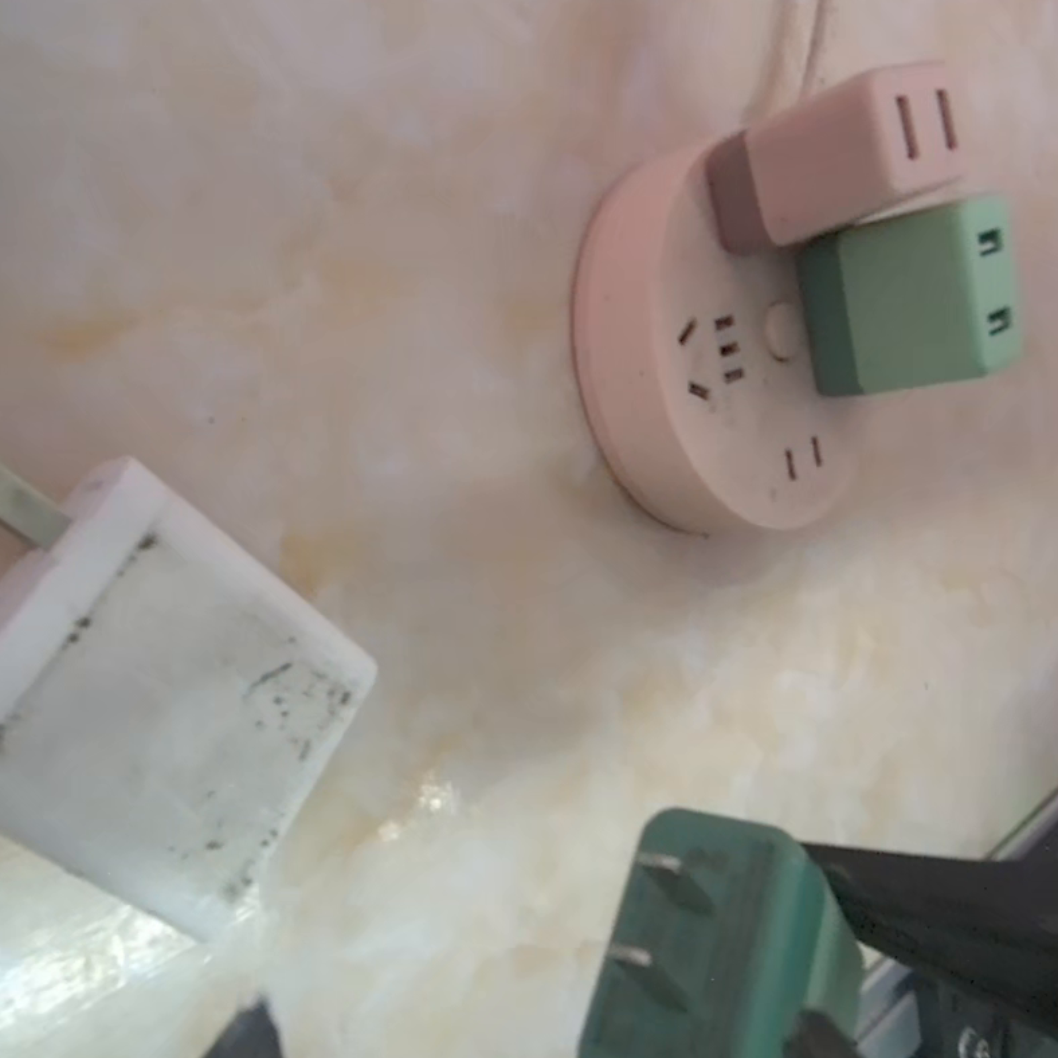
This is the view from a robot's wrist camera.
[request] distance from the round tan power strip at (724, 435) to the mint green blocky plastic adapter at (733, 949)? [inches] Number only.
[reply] 5.4
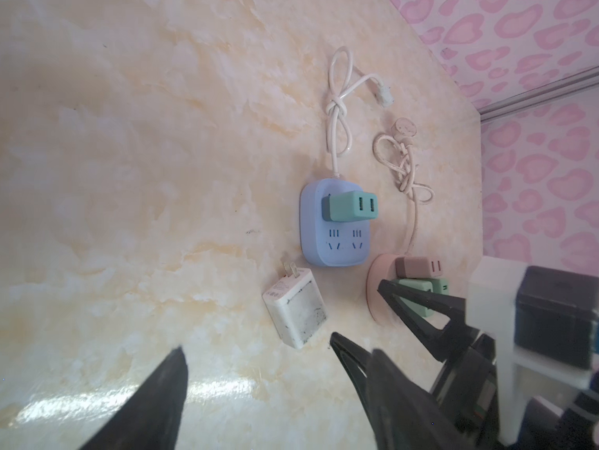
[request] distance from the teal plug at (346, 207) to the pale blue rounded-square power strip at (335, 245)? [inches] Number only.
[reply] 2.2
